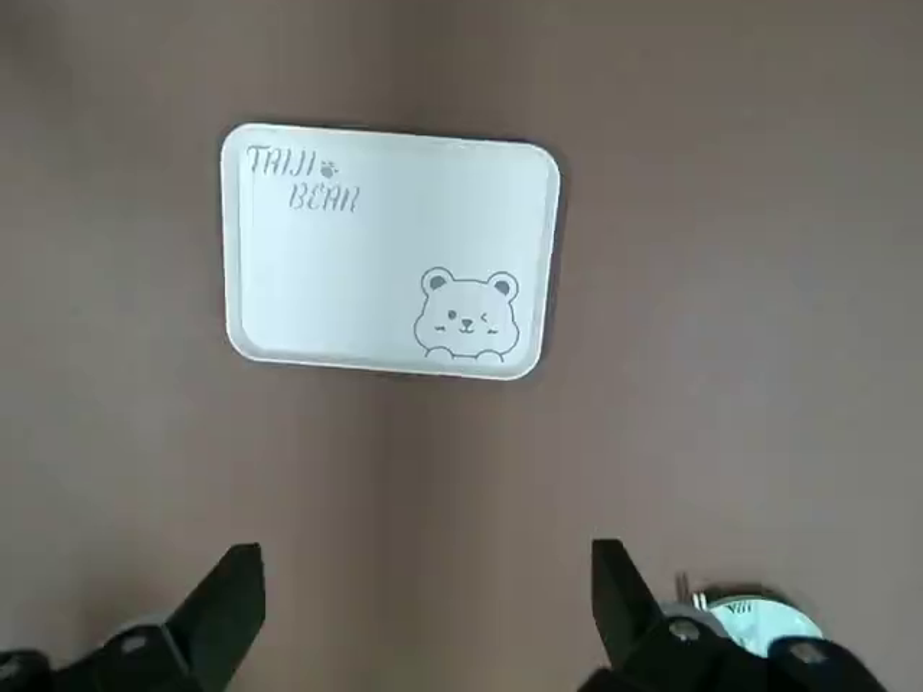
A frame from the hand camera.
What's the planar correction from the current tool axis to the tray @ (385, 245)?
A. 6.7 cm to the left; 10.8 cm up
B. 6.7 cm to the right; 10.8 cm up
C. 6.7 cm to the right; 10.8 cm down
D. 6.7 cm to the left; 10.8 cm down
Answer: A
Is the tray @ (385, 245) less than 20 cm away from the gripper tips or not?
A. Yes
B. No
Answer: B
